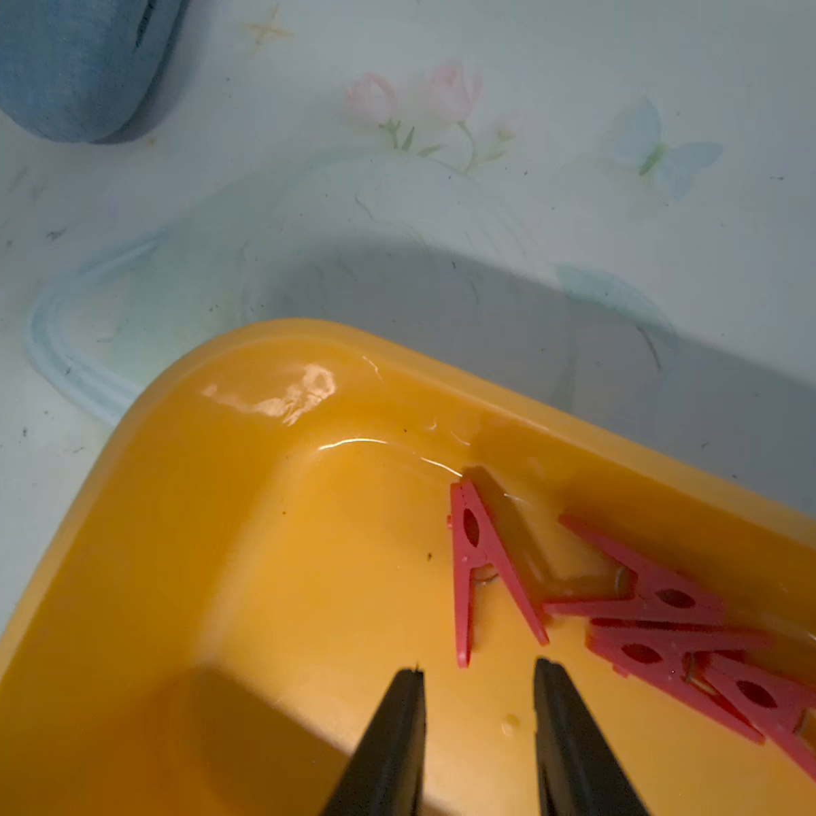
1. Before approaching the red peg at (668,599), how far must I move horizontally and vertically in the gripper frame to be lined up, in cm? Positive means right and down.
[6.5, 2.7]
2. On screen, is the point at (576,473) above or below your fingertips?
above
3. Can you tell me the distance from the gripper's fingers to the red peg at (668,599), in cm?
8.5
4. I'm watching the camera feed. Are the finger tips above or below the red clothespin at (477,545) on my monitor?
below
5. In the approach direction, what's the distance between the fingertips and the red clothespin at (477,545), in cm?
6.2
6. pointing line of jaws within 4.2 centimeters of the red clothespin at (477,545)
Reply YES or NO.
YES
